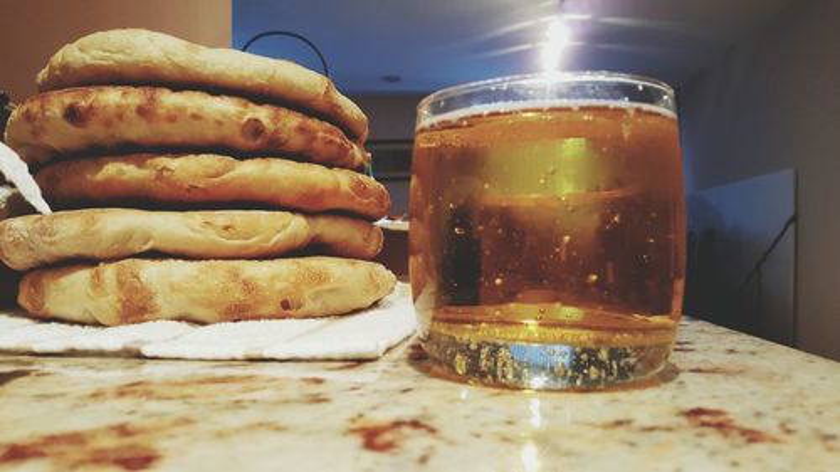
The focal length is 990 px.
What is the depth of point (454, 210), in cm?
30.1
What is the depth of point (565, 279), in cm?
28.4
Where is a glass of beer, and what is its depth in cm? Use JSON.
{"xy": [550, 230], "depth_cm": 28.5}
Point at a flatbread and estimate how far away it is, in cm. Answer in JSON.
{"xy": [204, 291], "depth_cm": 38.8}
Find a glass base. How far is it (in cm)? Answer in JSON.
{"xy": [545, 363], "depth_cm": 27.8}
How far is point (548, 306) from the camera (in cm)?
28.5
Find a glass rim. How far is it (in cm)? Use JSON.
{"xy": [548, 78], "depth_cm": 29.1}
